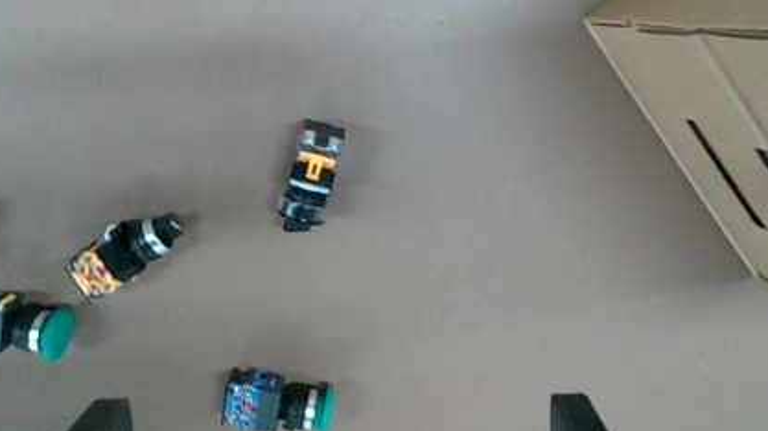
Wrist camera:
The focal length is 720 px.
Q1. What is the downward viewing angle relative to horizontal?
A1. 73°.

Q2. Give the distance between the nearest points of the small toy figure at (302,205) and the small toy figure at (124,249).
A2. 71 millimeters.

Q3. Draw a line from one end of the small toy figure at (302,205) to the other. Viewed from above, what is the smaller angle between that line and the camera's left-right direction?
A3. 75°.

